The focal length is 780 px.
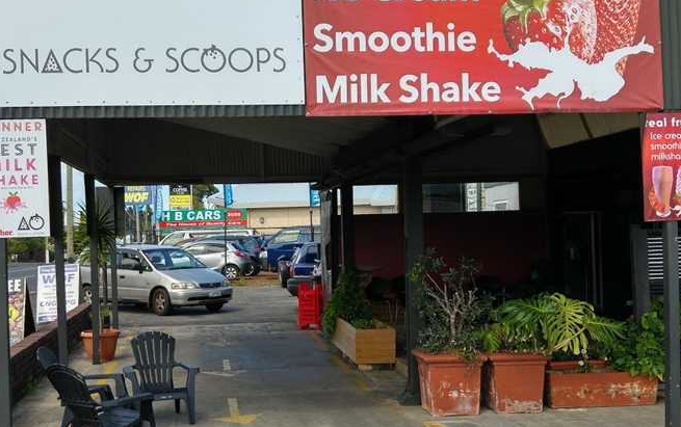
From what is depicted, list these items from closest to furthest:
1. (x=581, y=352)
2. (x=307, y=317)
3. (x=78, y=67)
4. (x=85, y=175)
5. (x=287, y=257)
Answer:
(x=78, y=67) → (x=581, y=352) → (x=85, y=175) → (x=307, y=317) → (x=287, y=257)

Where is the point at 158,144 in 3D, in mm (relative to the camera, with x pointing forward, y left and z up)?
(13556, 3203, 1208)

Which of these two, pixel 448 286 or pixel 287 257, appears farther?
pixel 287 257

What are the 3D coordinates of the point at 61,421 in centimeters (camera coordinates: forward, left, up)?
(782, 286, -213)

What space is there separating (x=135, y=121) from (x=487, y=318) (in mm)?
6765

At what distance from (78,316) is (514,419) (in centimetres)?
899

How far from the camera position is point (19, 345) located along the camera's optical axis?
389 inches

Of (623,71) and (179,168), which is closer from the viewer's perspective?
(623,71)

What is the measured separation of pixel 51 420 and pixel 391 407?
3.69 metres

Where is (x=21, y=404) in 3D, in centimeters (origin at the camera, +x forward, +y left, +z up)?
(888, 372, -223)

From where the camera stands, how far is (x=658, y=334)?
8476mm

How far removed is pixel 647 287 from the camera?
8.88 metres

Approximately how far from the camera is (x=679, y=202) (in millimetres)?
7174

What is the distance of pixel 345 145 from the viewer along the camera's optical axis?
38.9 feet

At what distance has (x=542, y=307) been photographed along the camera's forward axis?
8.57 metres

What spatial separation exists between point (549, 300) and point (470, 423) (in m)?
1.70

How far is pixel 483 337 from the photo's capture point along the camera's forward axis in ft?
27.3

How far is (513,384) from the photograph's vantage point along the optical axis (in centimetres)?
821

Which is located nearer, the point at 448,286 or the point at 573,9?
the point at 573,9

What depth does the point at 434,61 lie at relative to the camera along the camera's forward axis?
6903mm

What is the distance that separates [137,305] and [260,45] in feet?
51.5

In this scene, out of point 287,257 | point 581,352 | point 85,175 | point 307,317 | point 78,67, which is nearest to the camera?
point 78,67

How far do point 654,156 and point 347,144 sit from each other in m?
5.33
